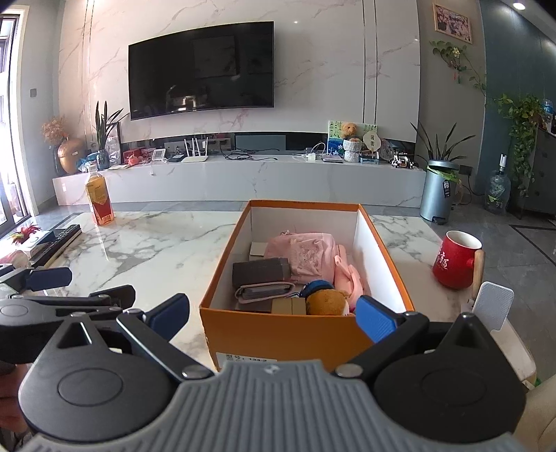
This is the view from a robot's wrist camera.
Of the two, the point at 330,185 and the pink bag at pixel 306,257, which is closest to the camera?
A) the point at 330,185
B) the pink bag at pixel 306,257
Answer:
B
what's the gap in depth from the brown plush toy at pixel 327,301 to the point at 105,89
A) 281.7 centimetres
B) 71.3 centimetres
C) 141.7 centimetres
Answer:
C
Distance of the dark grey block at pixel 261,273 relative to the pink bag at pixel 306,257?
A) 10.3 centimetres
B) 5.2 centimetres
C) 20.3 centimetres
D) 40.0 centimetres
Answer:
A
I'm trying to figure out if the grey wallet at pixel 264,291 or the orange box at pixel 278,334 is closer to the camera. Which?
A) the orange box
B) the grey wallet
Answer:
A
How much farther away does the point at 399,204 sit than the red mug at pixel 455,261?
A) 469.7 centimetres
B) 263.1 centimetres
C) 82.6 centimetres
D) 147.4 centimetres
Answer:
D
Compute the norm of the vector from the red mug at pixel 455,261 to the brown plush toy at pixel 327,301.
A) 27.1 centimetres
B) 55.0 centimetres
C) 225.2 centimetres
D) 111.2 centimetres
Answer:
A
Say the depth of the dark grey block at pixel 261,273.
A) 35.6 centimetres
B) 23.0 centimetres
Answer:
A
Would you say the point at 310,46 lies more than 390 centimetres from where the camera is?
A) Yes
B) No
Answer:
B
